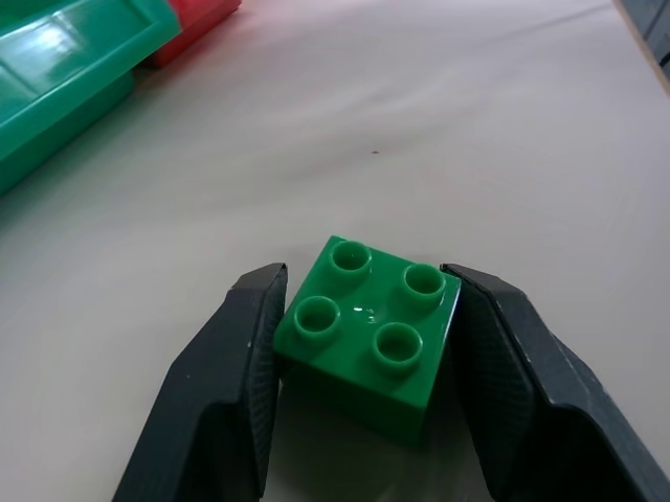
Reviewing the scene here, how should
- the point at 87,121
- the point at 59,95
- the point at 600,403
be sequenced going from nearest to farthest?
the point at 600,403, the point at 59,95, the point at 87,121

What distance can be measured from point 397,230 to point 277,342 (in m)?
0.057

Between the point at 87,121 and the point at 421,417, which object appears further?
the point at 87,121

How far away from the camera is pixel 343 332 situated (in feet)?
0.259

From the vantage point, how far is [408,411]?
73 millimetres

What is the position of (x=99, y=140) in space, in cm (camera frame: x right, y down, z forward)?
(-9.5, -4.6, 16.7)

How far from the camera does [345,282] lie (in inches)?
3.37

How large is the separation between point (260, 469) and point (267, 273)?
0.128 feet

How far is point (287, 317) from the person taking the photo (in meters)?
0.081

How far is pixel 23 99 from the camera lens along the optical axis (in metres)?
0.132

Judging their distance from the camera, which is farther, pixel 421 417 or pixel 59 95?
pixel 59 95

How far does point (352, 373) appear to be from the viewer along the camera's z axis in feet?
0.243

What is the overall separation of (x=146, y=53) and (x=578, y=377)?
0.189 metres

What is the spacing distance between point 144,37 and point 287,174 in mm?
89

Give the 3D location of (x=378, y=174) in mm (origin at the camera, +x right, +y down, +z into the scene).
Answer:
(15, -27, 143)

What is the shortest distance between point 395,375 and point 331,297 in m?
0.020

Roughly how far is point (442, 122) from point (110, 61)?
129 mm

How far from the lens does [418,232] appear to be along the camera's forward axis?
12.0cm

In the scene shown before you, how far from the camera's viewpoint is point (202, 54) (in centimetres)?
22.2

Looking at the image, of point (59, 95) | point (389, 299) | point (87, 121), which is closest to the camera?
point (389, 299)

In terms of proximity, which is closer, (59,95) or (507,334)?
(507,334)

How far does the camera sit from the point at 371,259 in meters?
0.088

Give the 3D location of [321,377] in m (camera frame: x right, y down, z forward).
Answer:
(-0.002, 0.023, 0.077)
